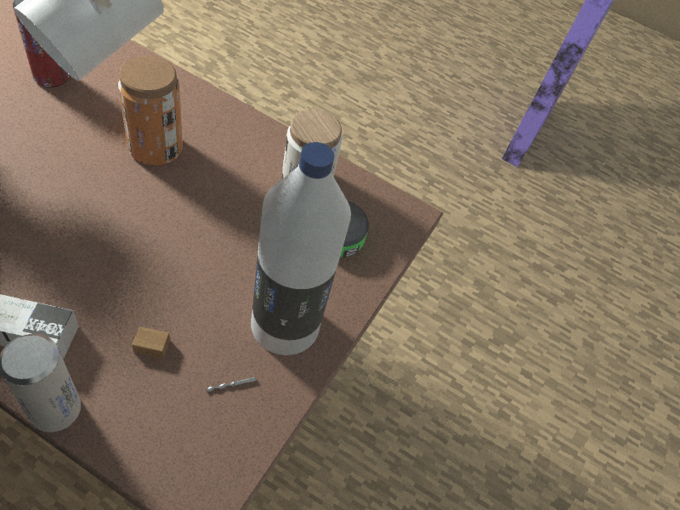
Operator: Estimate depth: the block @ [151, 342]. (in cm)
Robot: About 74.5 cm
Operator: Estimate depth: the can @ [40, 382]. (in cm)
Robot: About 58.8 cm
Operator: Estimate depth: pixel [293, 305]. (in cm)
Robot: About 68.7 cm
Operator: Estimate depth: the bottle @ [298, 252]. (in cm)
Robot: About 60.8 cm
Operator: Estimate depth: pixel [401, 186]. (in cm)
Robot: About 181.9 cm
Operator: Estimate depth: pixel [129, 62]. (in cm)
Robot: About 83.9 cm
